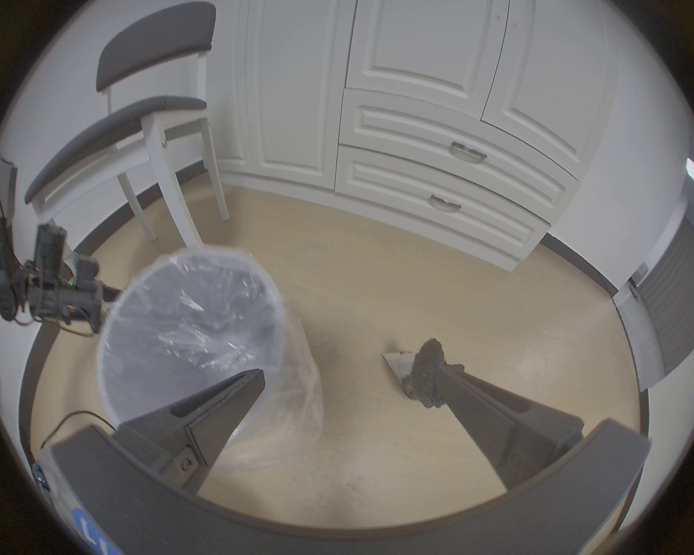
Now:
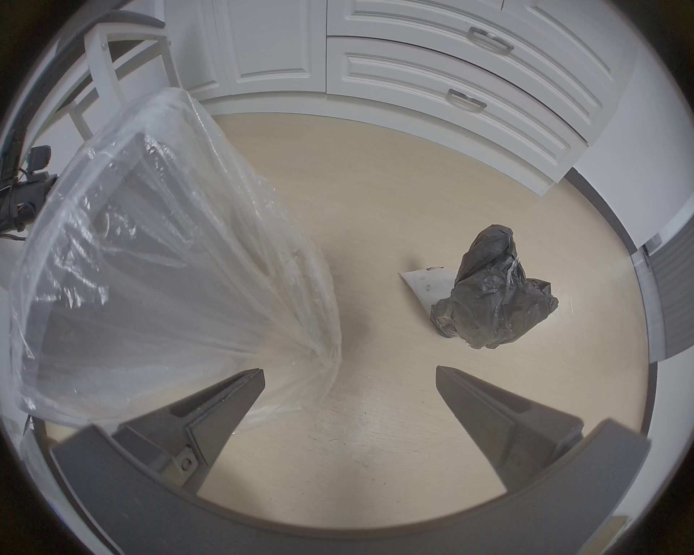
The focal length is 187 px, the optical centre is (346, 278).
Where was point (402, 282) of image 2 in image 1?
[384, 361]
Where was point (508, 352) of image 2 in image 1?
hidden
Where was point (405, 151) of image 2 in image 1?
[393, 246]
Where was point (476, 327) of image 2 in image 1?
[422, 395]
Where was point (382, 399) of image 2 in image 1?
[366, 441]
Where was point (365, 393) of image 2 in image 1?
[355, 436]
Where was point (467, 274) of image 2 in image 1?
[417, 365]
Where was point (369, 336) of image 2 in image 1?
[358, 397]
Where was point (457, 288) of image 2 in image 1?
[412, 372]
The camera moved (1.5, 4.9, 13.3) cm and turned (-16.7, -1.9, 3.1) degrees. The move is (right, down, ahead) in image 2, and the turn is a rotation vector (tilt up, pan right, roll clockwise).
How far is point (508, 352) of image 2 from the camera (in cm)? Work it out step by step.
In image 1: hidden, so can't triangulate
Depth ≈ 23.7 cm
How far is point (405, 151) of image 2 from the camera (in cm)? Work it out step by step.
In image 1: (393, 246)
Lens distortion: too large to triangulate
Depth ≈ 43.5 cm
